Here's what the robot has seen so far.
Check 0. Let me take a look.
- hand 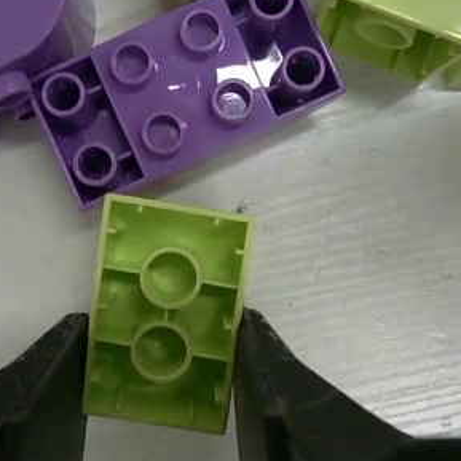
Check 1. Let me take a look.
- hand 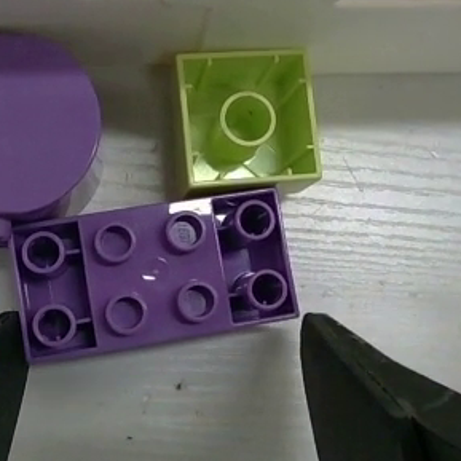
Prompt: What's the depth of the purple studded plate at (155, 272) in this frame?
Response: 14.2 cm.

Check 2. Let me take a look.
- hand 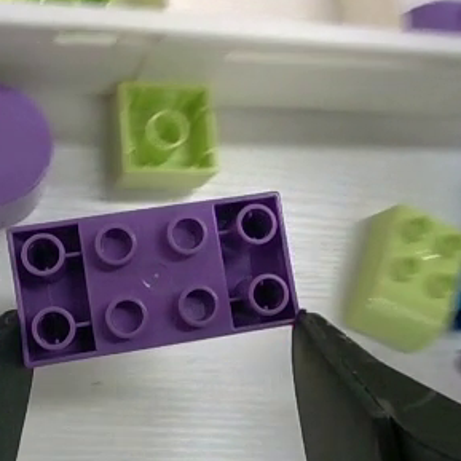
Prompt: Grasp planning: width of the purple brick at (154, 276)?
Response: 3.1 cm.

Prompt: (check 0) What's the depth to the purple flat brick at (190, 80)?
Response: 13.4 cm.

